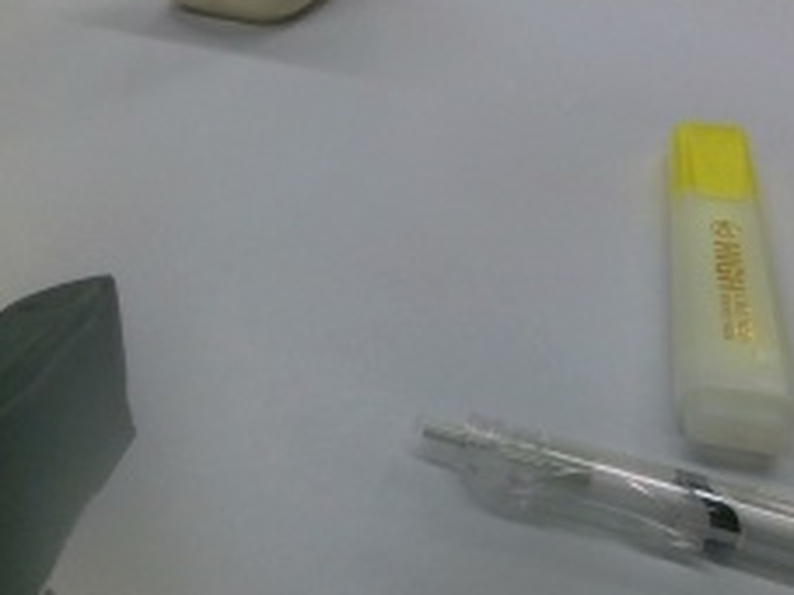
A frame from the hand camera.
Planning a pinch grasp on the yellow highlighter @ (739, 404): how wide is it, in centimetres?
About 2.2 cm across.
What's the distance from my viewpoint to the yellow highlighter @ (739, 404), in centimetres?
I'd say 15.8 cm.
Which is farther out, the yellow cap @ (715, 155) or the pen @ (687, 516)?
The farther one is the yellow cap.
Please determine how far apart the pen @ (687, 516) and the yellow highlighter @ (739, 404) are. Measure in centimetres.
Approximately 2.7 cm.
